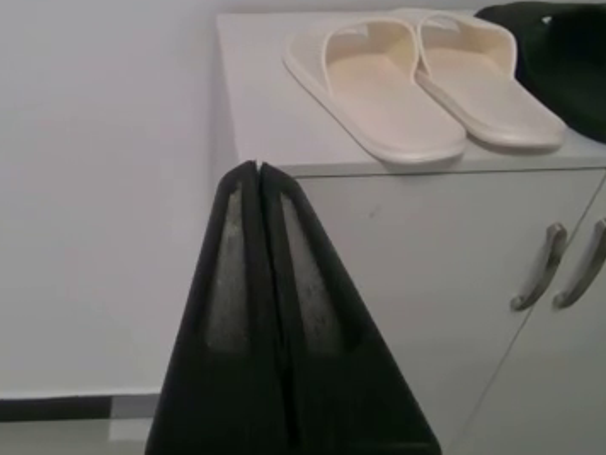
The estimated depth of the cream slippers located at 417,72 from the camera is 35.8 centimeters.
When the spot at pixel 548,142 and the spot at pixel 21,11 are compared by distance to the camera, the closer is the spot at pixel 548,142.
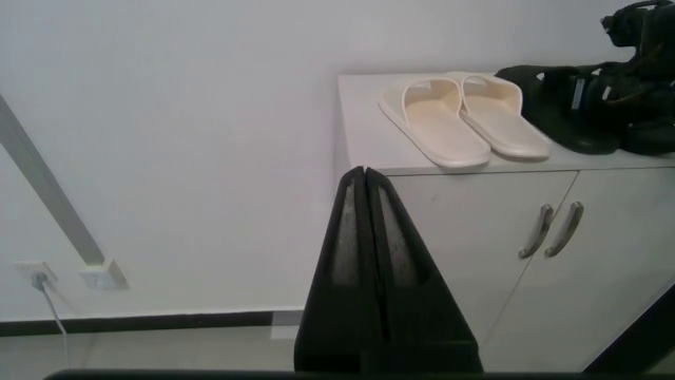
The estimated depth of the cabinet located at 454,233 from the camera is 34.5 centimeters.
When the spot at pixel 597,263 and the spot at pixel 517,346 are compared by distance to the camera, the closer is the spot at pixel 597,263.
